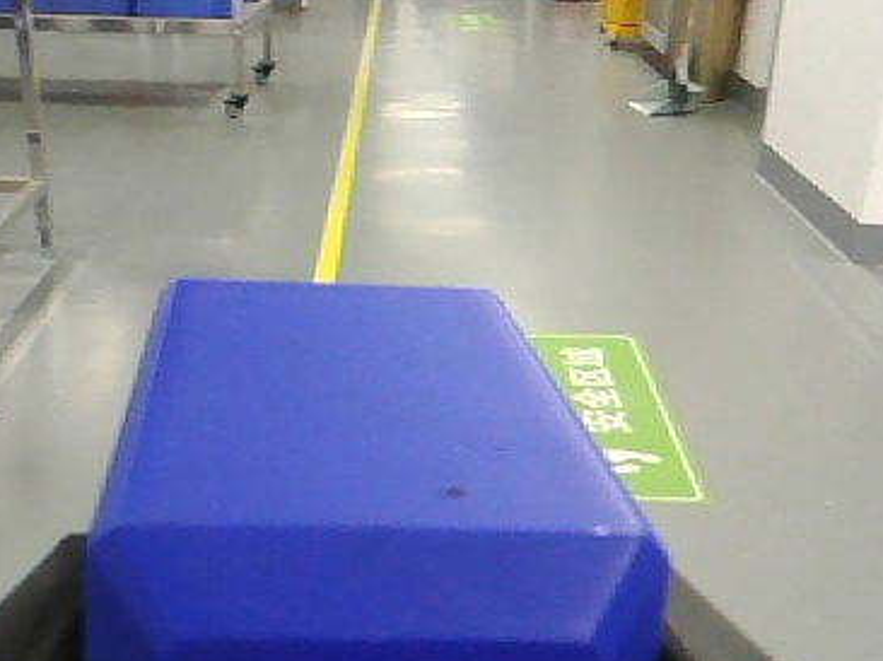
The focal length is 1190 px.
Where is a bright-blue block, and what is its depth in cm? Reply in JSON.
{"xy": [351, 510], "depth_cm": 9.7}
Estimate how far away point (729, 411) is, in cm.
245.0
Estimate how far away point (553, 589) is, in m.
0.090
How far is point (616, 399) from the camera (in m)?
2.505
